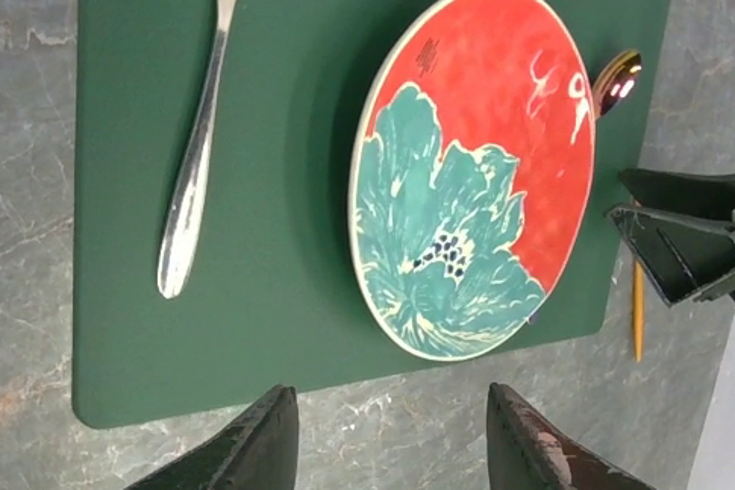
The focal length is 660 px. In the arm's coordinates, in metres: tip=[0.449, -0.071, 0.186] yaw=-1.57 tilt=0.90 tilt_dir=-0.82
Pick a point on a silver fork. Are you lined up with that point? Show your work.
Silver fork: at (185, 210)
Where the gripper would land if lowered vertically: (107, 263)
Offset right in the picture ≈ 0.035 m
Offset up in the picture ≈ 0.019 m
Picture right, in the arm's axes = (cos(yaw), sin(yaw)) = (cos(-1.57), sin(-1.57)) = (0.001, -1.000)
Picture up, in the arm's axes = (-sin(yaw), cos(yaw)) = (1.000, 0.001)
Move = offset right · picture right + offset up · picture up = 0.035 · (0.001, -1.000) + 0.019 · (1.000, 0.001) = (0.019, -0.035) m
New position = tip + move = (0.449, -0.071) + (0.019, -0.035) = (0.468, -0.106) m
Length of the move = √(0.019² + (-0.035)²) = 0.040 m
Lined up (within 0.02 m)? 0.040 ≥ 0.02, so no
